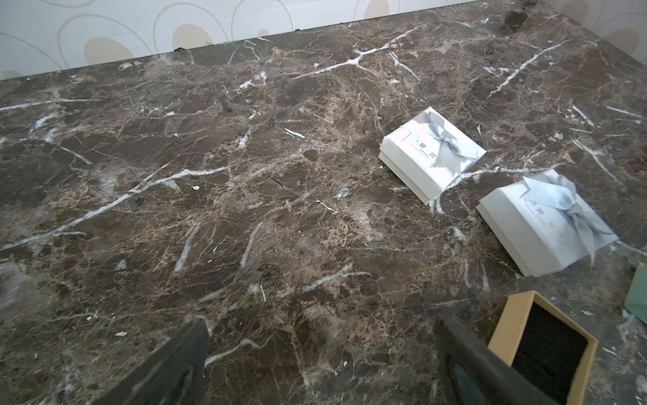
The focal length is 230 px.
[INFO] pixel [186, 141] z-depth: 24.9 centimeters.
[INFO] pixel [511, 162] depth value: 27.2 centimeters.
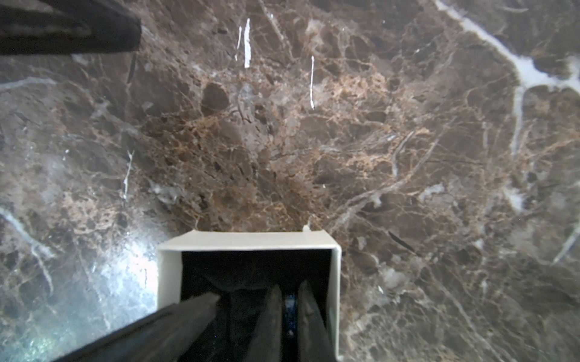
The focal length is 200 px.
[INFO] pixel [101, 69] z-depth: 11.4 centimeters.
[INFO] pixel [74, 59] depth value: 11.4 centimeters.
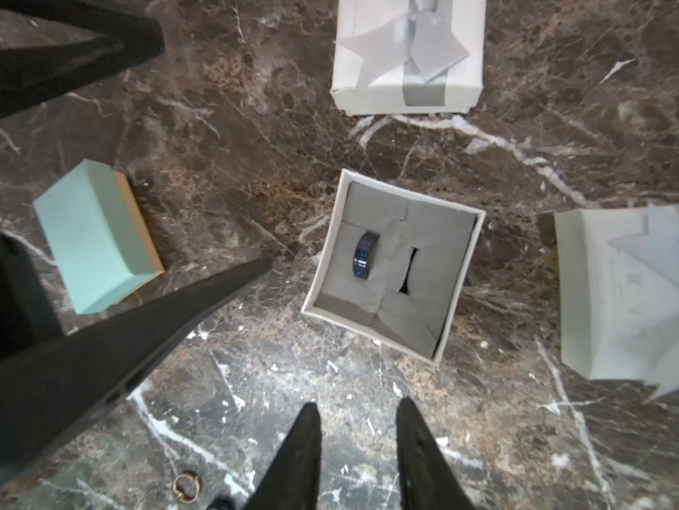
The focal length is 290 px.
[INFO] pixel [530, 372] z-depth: 15.1 centimeters.
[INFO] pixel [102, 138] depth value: 22.6 centimeters.
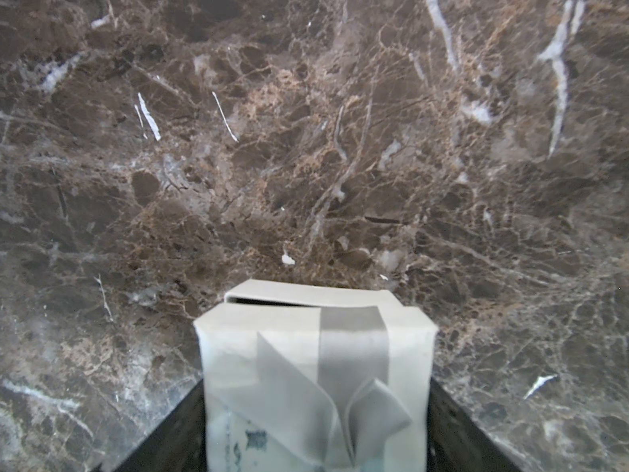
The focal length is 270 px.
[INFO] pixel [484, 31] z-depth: 13.2 centimeters.
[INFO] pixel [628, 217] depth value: 12.7 centimeters.
